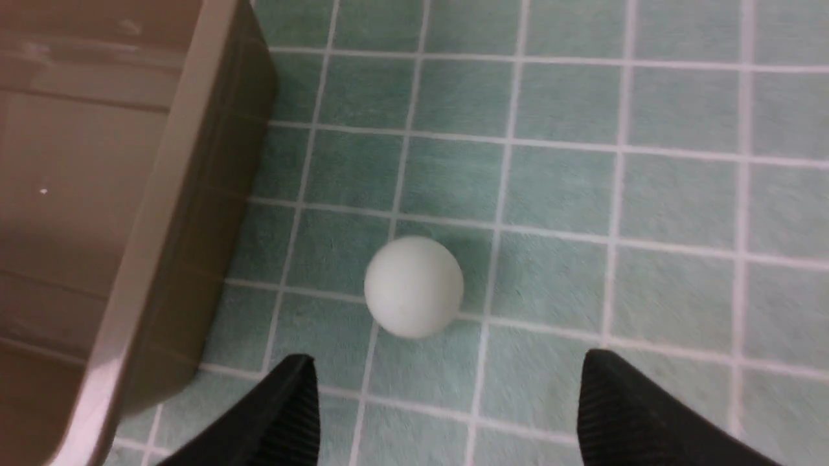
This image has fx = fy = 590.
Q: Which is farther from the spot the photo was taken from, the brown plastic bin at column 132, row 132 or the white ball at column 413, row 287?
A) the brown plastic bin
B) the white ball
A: A) the brown plastic bin
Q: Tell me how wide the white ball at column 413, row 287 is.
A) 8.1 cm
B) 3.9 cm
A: B) 3.9 cm
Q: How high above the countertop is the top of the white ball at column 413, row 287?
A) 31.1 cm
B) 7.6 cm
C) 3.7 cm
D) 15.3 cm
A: C) 3.7 cm
